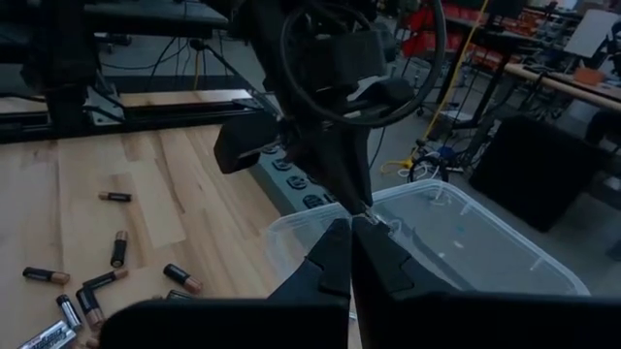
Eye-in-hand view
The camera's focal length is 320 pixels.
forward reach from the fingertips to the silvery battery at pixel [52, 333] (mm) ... 124
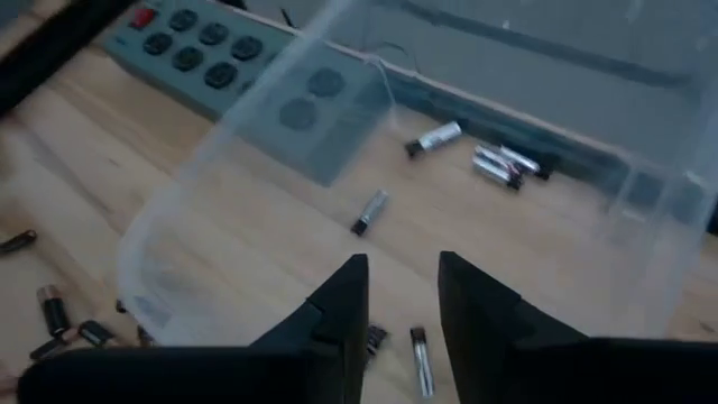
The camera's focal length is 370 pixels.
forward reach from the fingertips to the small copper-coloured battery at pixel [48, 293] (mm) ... 175
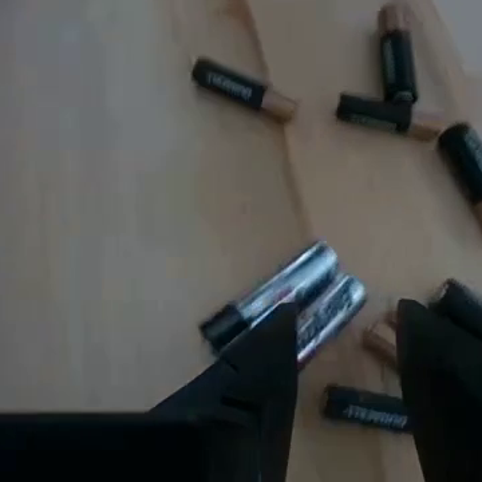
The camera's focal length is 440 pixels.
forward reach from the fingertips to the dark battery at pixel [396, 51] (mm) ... 106
